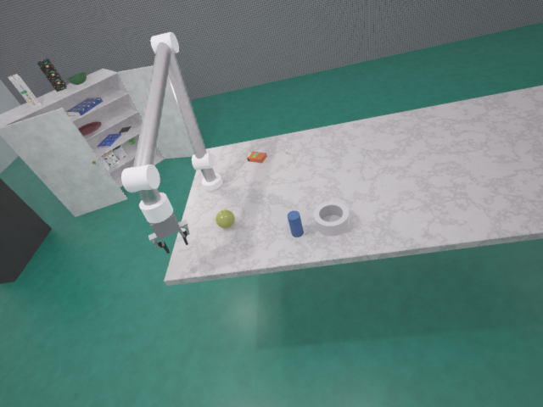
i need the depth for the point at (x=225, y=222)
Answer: That's 1.07 metres.
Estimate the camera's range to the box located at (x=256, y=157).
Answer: That's 1.37 metres.
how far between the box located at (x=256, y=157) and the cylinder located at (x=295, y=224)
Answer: I get 0.50 metres.
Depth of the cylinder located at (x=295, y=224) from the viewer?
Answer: Approximately 0.97 metres.
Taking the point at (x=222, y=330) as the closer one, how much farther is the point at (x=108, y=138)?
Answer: Close to 1.10 metres.
